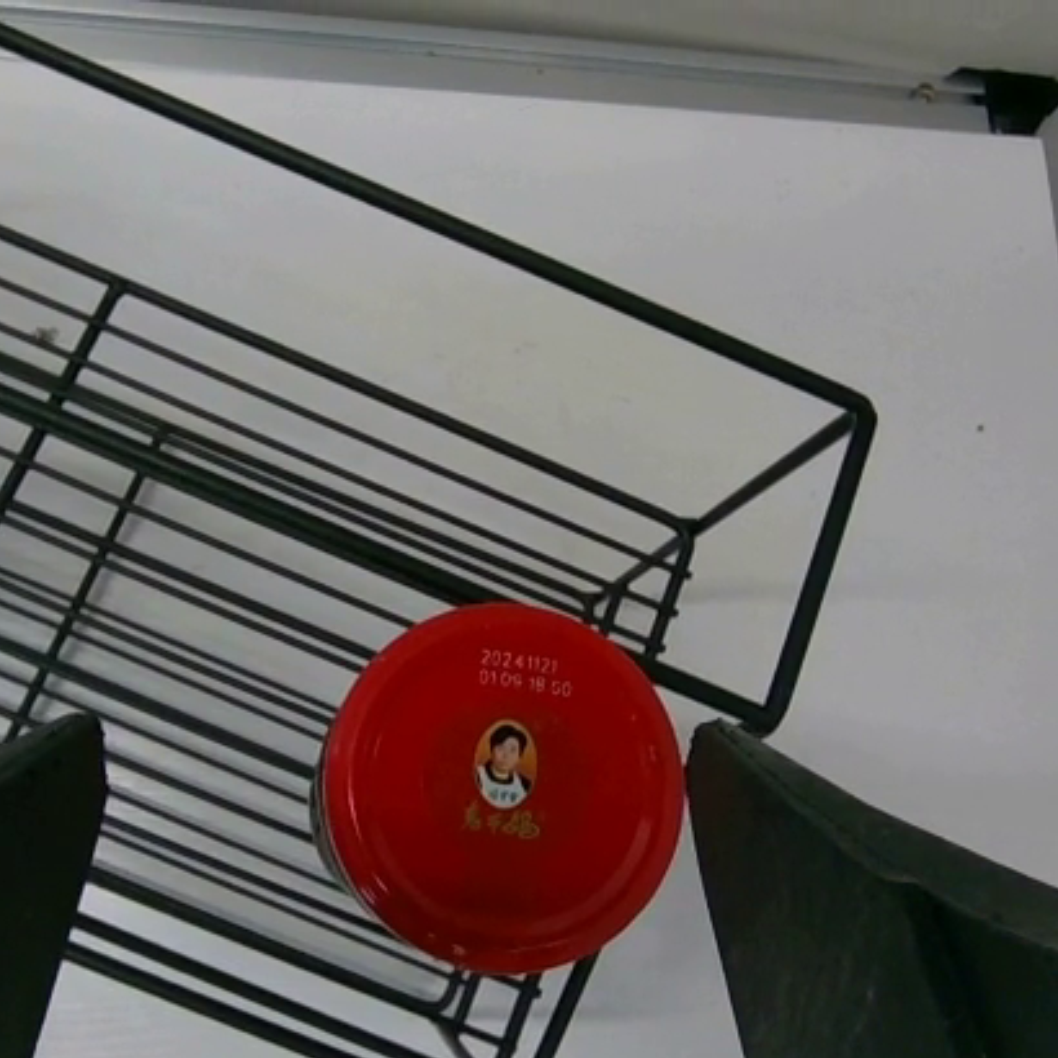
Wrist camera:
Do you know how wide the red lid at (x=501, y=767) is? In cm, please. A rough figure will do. 7
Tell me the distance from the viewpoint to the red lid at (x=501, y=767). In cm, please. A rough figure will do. 18
